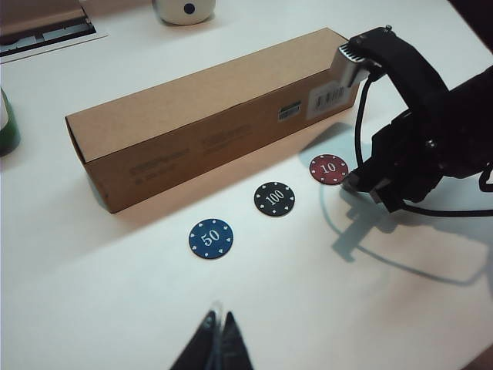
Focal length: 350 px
**Question:** The barcode label seen at (329, 95) sits on which side of the fingers, left or right? Tell me briefly.
**Answer:** Easy: right.

**Question:** Please say whether the red chip lies to the right of the robot's hand. Reply YES or NO.
**Answer:** YES

**Question:** right shift needed to reach the box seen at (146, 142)? Reply YES or NO.
**Answer:** NO

**Question:** How far away along the pointing direction is the box from the gripper fingertips (centimeters)? Tell me briefly.
**Answer:** Roughly 19.9cm ahead of the tips.

**Question:** In gripper-forward terms, how far away is the barcode label seen at (329, 95) from the tips (centimeters)? Tell me briefly.
**Answer:** Estimated 30.8cm.

